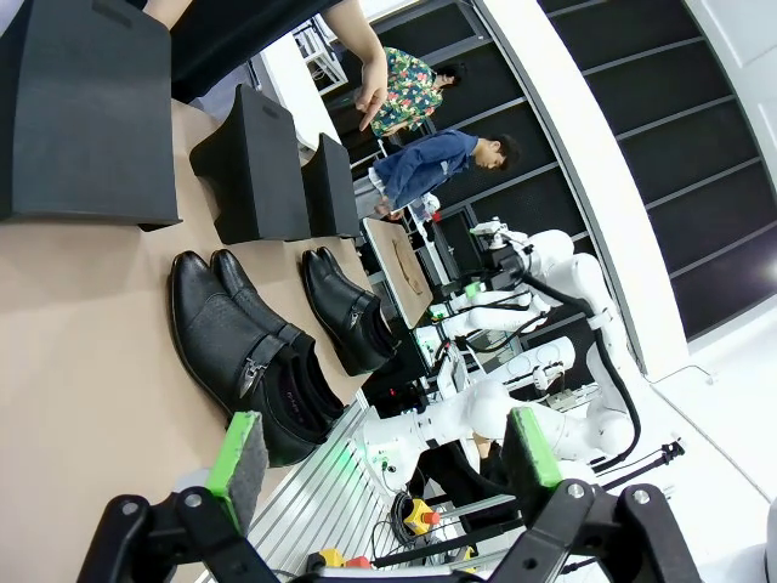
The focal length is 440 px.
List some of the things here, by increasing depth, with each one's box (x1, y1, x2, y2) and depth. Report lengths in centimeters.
black box: [0, 0, 180, 228]; 29.7 cm
black leather shoe: [169, 251, 325, 466]; 44.0 cm
black leather shoe: [210, 249, 344, 426]; 53.1 cm
black box: [189, 85, 311, 244]; 58.9 cm
black leather shoe: [302, 251, 393, 375]; 84.2 cm
black leather shoe: [316, 247, 398, 355]; 89.9 cm
black box: [302, 134, 361, 238]; 97.1 cm

